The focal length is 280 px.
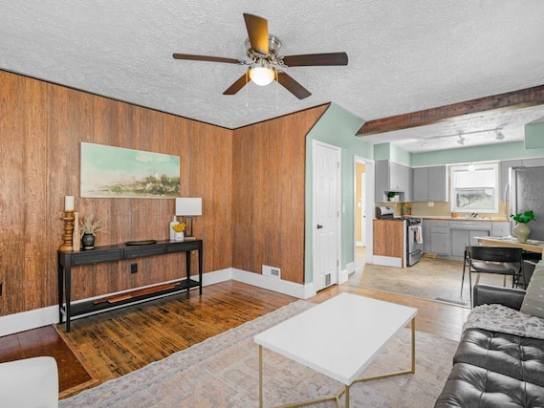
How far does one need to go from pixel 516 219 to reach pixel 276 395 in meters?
3.86

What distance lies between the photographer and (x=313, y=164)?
155 inches

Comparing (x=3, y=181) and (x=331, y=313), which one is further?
(x=3, y=181)

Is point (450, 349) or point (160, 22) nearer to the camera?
point (160, 22)

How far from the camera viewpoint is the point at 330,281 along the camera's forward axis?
14.1 feet

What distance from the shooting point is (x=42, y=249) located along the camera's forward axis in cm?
305

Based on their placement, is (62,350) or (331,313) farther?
(62,350)

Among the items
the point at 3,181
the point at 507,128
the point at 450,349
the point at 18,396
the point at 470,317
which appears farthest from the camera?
the point at 507,128

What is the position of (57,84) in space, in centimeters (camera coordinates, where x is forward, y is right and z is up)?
(313, -235, 131)

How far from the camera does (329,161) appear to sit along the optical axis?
4294 mm

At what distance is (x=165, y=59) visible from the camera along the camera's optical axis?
2.54 m

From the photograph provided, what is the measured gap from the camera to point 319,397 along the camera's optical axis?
72.6 inches

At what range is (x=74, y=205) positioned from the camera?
3.23 metres

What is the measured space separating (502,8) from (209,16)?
1961 mm

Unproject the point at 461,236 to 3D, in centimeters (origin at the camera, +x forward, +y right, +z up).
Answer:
(598, 414, -71)

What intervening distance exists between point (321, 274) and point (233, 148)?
2.55 m

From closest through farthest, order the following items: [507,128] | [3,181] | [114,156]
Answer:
[3,181] → [114,156] → [507,128]

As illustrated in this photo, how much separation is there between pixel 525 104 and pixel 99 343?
519cm

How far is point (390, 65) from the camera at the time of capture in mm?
2614

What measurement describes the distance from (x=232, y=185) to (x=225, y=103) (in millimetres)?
1584

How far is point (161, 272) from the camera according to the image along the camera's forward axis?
3.99 meters

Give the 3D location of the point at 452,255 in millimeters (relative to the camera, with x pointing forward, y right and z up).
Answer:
(6097, 4026, -1151)

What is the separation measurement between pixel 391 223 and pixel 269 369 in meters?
4.34
